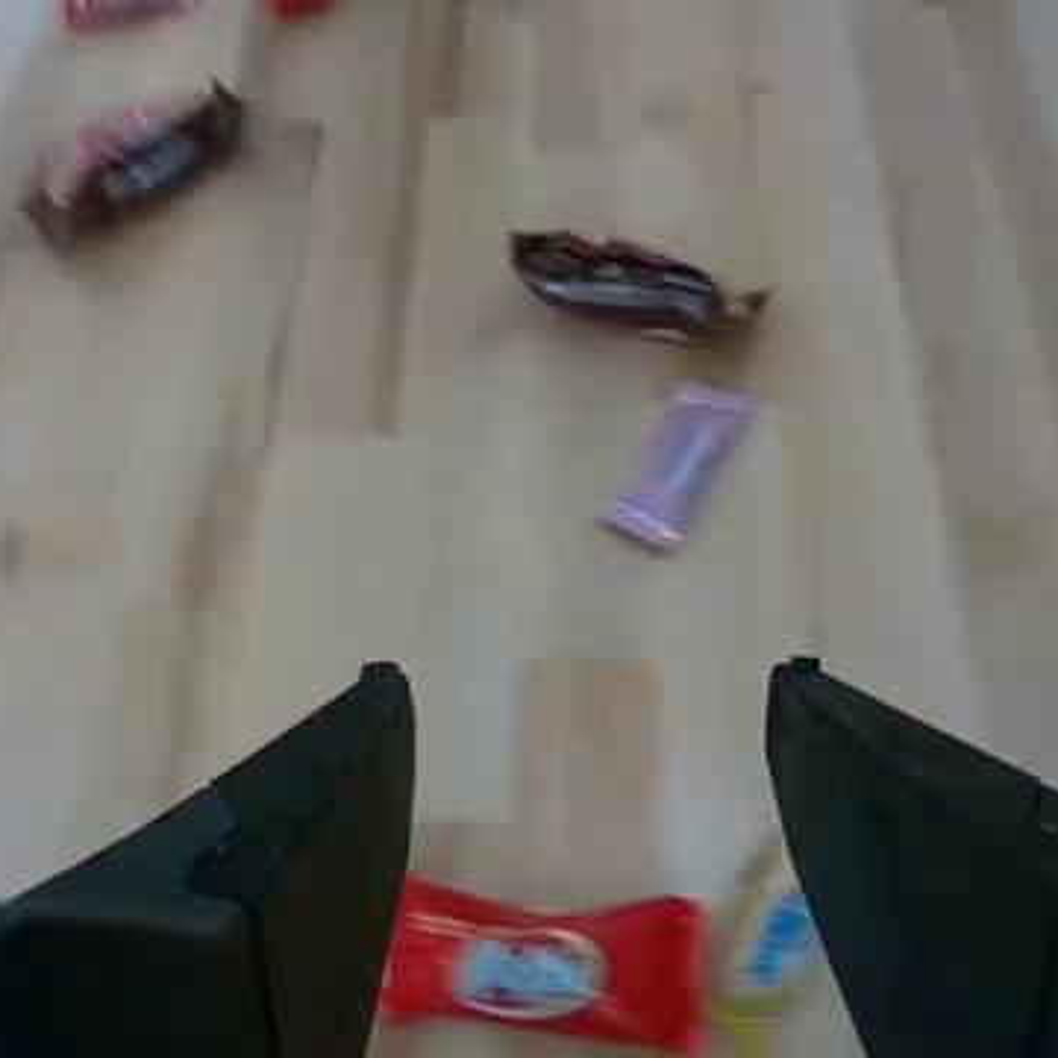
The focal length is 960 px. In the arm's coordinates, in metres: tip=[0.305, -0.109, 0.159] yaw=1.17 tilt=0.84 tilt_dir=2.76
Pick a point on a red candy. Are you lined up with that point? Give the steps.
Red candy: at (545, 965)
Spot straight below the gripper: (566, 901)
Error right in the picture: about -0.006 m
Error up in the picture: about -0.017 m
Picture right, in the arm's axes = (cos(yaw), sin(yaw)) = (cos(1.17), sin(1.17)) = (0.390, 0.921)
Picture up, in the arm's axes = (-sin(yaw), cos(yaw)) = (-0.921, 0.390)
Move = error right * picture right + error up * picture up = -0.006 * (0.390, 0.921) + (-0.017) * (-0.921, 0.390) = (0.013, -0.012) m
Target = tip + move = (0.305, -0.109) + (0.013, -0.012) = (0.318, -0.121) m
Distance to move = sqrt(0.013^2 + (-0.012)^2) = 0.018 m
Lined up (within 0.02 m)? 0.018 < 0.02, so yes
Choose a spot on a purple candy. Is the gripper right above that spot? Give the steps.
Purple candy: at (677, 468)
Spot straight below the gripper: (566, 901)
Error right in the picture: about 0.040 m
Error up in the picture: about 0.130 m
Picture right, in the arm's axes = (cos(yaw), sin(yaw)) = (cos(1.17), sin(1.17)) = (0.390, 0.921)
Picture up, in the arm's axes = (-sin(yaw), cos(yaw)) = (-0.921, 0.390)
Move = error right * picture right + error up * picture up = 0.040 * (0.390, 0.921) + 0.130 * (-0.921, 0.390) = (-0.104, 0.088) m
Target = tip + move = (0.305, -0.109) + (-0.104, 0.088) = (0.201, -0.021) m
Distance to move = sqrt((-0.104)^2 + 0.088^2) = 0.136 m
Lined up (within 0.02 m)? 0.136 >= 0.02, so no
